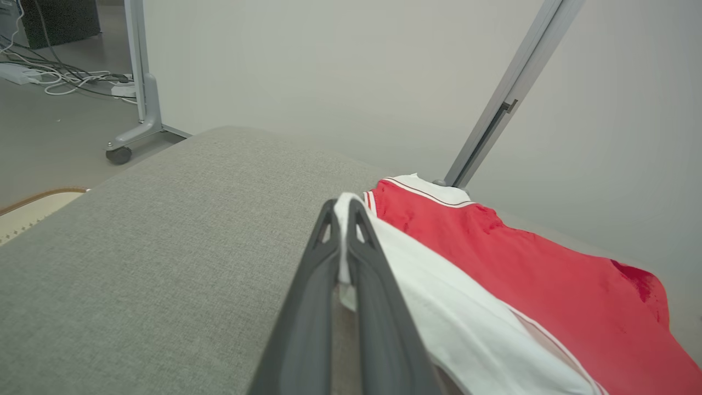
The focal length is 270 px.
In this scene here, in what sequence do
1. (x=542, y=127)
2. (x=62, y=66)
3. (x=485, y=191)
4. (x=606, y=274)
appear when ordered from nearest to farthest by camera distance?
(x=606, y=274), (x=542, y=127), (x=485, y=191), (x=62, y=66)

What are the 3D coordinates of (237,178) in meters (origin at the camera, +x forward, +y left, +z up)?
(0.357, 0.149, 0.014)

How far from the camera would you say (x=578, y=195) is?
2.297 ft

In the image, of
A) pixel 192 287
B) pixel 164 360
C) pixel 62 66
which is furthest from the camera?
pixel 62 66

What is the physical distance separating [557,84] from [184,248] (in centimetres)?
77.7

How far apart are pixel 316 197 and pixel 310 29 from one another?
0.53 meters

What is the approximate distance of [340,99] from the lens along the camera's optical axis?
2.454ft

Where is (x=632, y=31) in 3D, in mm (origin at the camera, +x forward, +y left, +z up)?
(510, -580, 322)

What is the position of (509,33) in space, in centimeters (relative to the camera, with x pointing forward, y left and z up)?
(57.3, -35.1, 34.1)

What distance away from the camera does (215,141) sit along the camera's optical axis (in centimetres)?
43.9

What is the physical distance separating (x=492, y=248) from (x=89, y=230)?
452mm

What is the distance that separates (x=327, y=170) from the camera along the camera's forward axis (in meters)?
0.43

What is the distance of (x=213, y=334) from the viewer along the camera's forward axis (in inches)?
7.80

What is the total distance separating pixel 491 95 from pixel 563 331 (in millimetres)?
543

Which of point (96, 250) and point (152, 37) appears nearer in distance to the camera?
point (96, 250)

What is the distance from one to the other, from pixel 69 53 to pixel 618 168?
7.610 ft

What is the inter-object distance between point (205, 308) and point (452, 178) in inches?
28.15

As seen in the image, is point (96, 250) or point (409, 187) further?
point (409, 187)

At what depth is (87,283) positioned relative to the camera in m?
0.20

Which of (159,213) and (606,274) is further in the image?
(606,274)

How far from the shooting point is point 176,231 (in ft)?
0.86

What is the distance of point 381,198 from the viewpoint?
384mm

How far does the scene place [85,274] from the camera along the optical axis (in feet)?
0.69
